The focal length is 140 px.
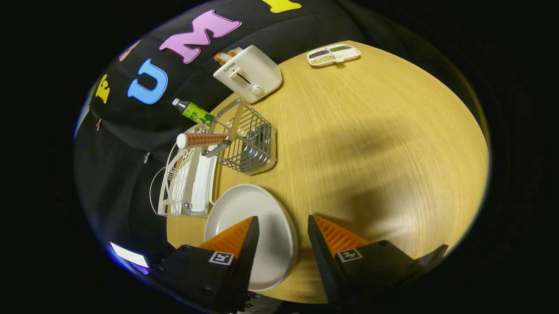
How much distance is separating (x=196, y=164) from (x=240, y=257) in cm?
26.4

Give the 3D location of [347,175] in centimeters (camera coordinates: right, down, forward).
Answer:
(7.9, 1.8, 16.4)

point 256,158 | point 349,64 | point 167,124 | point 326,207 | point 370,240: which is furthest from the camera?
point 167,124

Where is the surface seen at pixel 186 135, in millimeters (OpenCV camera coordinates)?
(-85, -27, 102)

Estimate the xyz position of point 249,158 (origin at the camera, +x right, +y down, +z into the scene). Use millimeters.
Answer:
(-58, -9, 237)

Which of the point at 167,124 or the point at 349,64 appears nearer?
the point at 349,64

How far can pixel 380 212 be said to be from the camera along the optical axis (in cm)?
12.1

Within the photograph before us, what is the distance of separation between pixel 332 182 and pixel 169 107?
93.3cm

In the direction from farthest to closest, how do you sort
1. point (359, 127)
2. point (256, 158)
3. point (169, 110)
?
1. point (169, 110)
2. point (256, 158)
3. point (359, 127)

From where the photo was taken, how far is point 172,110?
0.613 metres

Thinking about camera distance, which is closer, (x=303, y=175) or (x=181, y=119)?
(x=303, y=175)

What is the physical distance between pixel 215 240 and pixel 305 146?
0.609 ft

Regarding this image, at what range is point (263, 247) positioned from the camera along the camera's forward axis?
167 mm

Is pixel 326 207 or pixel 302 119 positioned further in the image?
pixel 302 119

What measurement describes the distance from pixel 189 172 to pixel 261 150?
16.6cm

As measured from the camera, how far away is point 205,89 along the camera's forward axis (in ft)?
1.868

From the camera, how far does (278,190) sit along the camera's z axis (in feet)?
0.682

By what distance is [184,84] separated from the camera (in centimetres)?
49.3

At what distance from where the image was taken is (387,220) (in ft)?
0.369

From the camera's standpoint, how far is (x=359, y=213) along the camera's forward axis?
0.444ft

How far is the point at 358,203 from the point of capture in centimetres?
14.1

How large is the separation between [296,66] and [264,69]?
186mm

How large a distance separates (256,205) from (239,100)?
0.625 feet
